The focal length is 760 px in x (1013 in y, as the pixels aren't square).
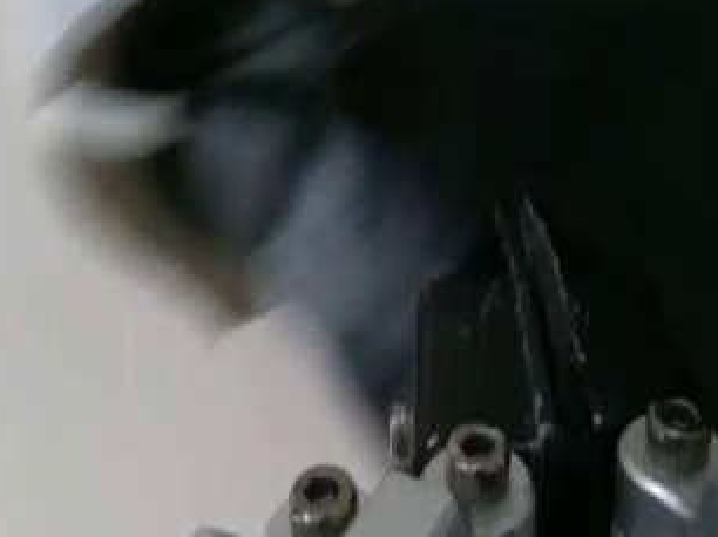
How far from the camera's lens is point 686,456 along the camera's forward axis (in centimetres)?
8.9

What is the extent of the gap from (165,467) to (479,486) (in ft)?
0.519

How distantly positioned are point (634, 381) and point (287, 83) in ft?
0.288

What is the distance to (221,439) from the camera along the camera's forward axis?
220 mm

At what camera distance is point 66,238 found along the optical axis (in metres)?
0.195

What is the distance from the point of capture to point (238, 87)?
16.2cm

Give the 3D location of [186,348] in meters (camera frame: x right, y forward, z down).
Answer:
(-0.045, 0.206, 0.016)

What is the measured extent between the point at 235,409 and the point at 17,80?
8.2 centimetres

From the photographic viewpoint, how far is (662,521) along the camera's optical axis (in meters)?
0.090

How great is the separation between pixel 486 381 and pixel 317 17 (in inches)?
3.01

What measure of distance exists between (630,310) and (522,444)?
29 mm

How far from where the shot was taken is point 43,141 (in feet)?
0.601

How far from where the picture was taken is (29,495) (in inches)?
9.66

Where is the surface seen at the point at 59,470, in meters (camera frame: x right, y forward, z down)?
(-0.089, 0.237, 0.045)

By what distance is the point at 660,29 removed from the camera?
155 mm

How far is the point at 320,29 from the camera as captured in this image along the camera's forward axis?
0.158 metres

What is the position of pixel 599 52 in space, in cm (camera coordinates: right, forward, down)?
(5.2, 15.8, -3.5)
